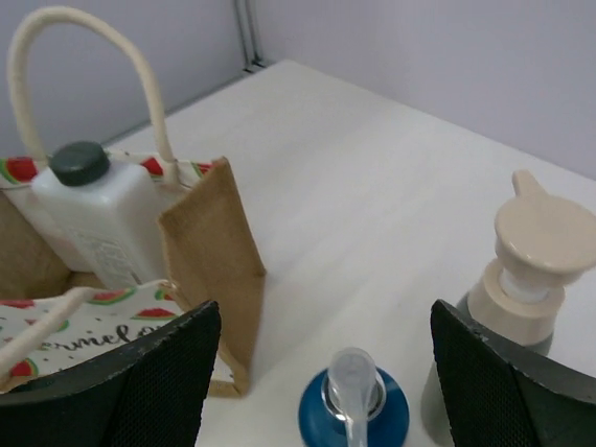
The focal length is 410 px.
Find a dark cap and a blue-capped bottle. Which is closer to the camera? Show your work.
Dark cap: at (79, 162), depth ≈ 27.4 cm
Blue-capped bottle: at (353, 407), depth ≈ 16.3 cm
Comparison: 16.3 < 27.4
Closer: blue-capped bottle
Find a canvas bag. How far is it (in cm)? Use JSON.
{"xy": [212, 258], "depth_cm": 32.3}
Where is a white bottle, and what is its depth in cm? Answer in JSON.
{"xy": [106, 203], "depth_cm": 28.2}
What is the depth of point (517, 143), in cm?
55.5
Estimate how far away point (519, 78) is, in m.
0.50
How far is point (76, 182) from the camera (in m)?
0.28
